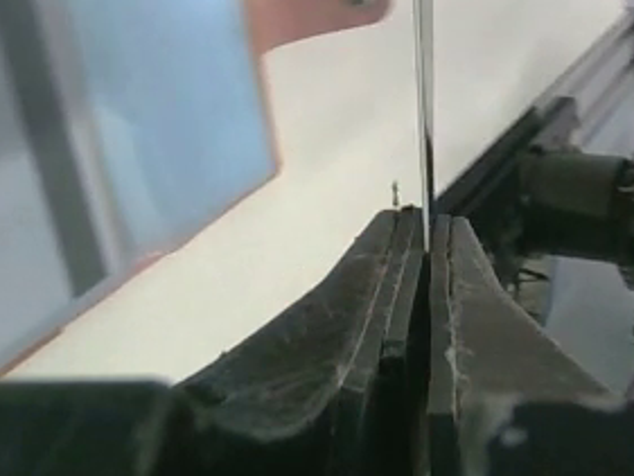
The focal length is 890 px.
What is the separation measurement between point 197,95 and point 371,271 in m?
0.18

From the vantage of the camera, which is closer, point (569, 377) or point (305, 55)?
point (569, 377)

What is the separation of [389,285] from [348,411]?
0.04 meters

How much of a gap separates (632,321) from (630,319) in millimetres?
12

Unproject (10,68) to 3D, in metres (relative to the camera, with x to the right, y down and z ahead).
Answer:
(-0.074, -0.041, 0.223)

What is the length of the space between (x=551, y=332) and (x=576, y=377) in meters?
0.53

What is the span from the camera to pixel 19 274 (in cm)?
23.5

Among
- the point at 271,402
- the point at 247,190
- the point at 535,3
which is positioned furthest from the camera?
the point at 535,3

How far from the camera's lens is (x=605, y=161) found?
484 mm

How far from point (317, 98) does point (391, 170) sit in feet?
0.22

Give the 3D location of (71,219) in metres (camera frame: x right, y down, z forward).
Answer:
(-0.064, -0.005, 0.246)

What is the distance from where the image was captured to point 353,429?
0.217ft

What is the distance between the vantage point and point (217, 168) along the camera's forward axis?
292mm

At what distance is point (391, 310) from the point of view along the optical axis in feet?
0.33

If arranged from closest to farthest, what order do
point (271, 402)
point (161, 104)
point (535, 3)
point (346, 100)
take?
point (271, 402) < point (161, 104) < point (346, 100) < point (535, 3)

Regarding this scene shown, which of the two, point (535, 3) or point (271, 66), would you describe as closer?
point (271, 66)

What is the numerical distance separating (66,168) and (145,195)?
1.21 inches

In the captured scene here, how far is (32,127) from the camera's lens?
0.23 m

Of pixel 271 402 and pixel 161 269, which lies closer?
pixel 271 402

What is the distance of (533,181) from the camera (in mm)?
496

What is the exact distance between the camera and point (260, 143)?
0.31m

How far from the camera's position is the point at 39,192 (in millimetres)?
236

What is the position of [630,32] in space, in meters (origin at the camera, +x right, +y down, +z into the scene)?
(0.260, -0.170, 0.696)
